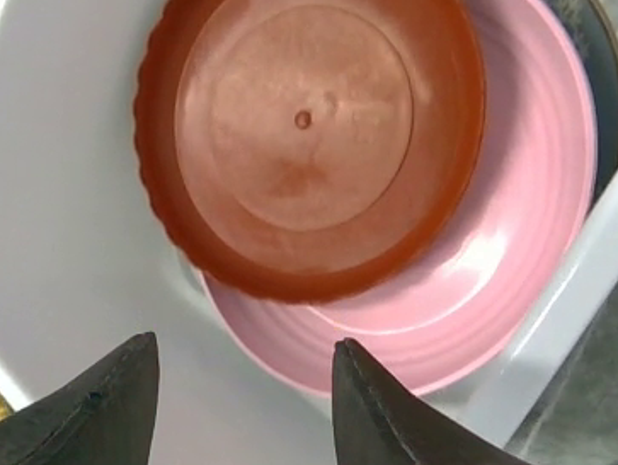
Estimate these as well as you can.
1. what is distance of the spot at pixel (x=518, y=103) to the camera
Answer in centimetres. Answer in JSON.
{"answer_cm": 28.0}
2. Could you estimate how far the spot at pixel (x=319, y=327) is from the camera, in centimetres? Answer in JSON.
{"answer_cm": 32.1}
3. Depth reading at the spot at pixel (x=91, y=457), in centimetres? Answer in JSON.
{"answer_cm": 9.2}
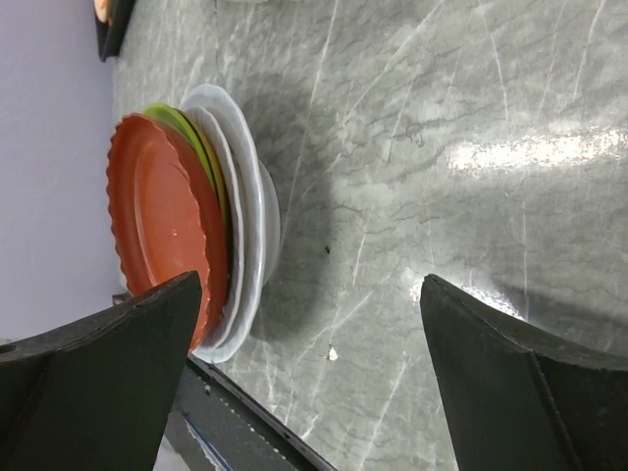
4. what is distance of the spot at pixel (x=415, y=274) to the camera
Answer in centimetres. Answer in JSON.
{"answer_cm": 18.5}
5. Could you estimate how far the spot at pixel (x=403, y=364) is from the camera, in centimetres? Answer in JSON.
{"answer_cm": 19.4}
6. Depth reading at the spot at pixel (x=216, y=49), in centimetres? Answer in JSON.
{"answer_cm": 35.6}
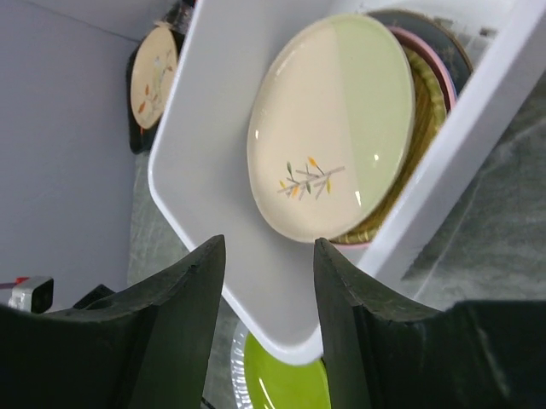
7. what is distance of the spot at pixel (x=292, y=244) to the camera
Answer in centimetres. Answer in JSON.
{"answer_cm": 36.8}
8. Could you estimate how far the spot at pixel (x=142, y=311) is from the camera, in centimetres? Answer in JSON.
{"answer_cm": 6.8}
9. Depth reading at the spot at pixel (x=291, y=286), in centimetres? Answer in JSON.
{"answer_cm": 30.5}
